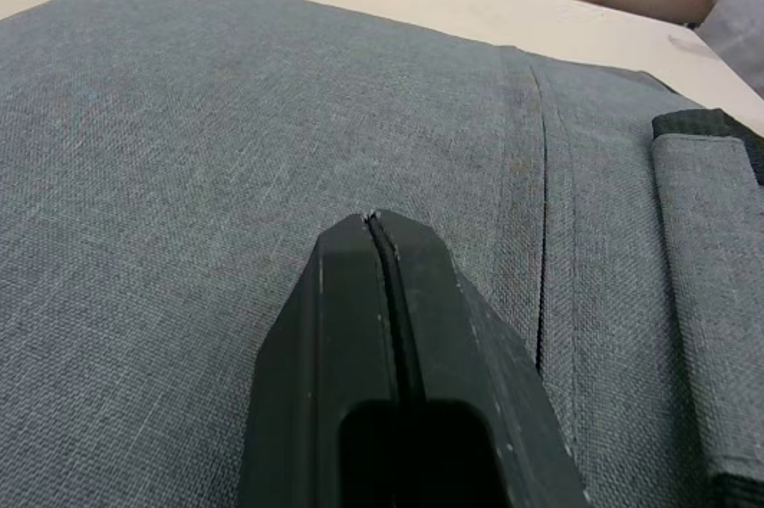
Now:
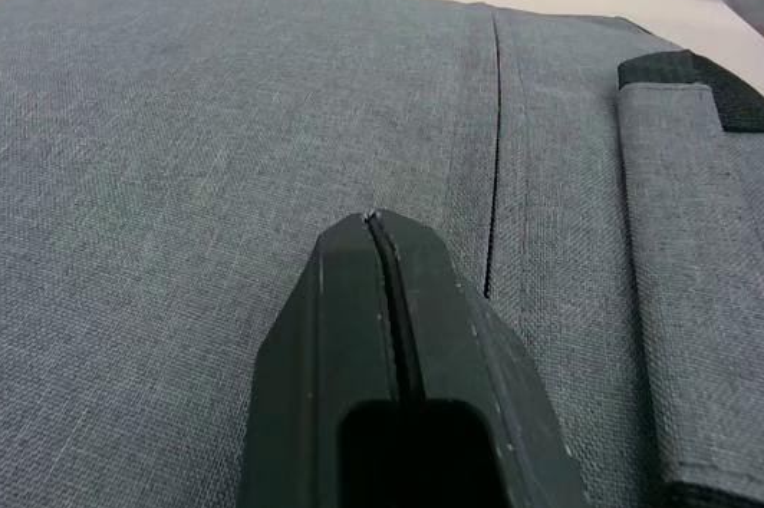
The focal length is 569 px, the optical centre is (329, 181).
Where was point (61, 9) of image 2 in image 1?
[123, 16]
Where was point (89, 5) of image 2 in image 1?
[150, 14]
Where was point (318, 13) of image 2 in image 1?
[366, 41]
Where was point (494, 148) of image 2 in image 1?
[547, 183]
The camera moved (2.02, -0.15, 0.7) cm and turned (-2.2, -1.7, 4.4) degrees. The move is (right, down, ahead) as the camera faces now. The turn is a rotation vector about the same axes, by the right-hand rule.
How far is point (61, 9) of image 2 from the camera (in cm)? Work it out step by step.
Match in image 1: (123, 16)
Lens distortion: small
With the camera's turn undone = (123, 16) rotated by (2.2, 1.7, -4.4) degrees = (127, 10)
Shift in x = 127 - 61 = 66 px
Pixels from centre = 127 - 329 = -202 px
Depth = (focal length · move right - pixels from centre · move ahead) / shift = (569 · 2.02 - (-202) · 0.7) / 66 = (1149.38 - (-141.4)) / 66 = 1290.78 / 66 = 19.6 cm
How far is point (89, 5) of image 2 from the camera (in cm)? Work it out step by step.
Match in image 1: (150, 14)
Lens distortion: small
With the camera's turn undone = (150, 14) rotated by (2.2, 1.7, -4.4) degrees = (153, 5)
Shift in x = 153 - 89 = 64 px
Pixels from centre = 153 - 329 = -176 px
Depth = (focal length · move right - pixels from centre · move ahead) / shift = (569 · 2.02 - (-176) · 0.7) / 64 = (1149.38 - (-123.2)) / 64 = 1272.58 / 64 = 19.9 cm
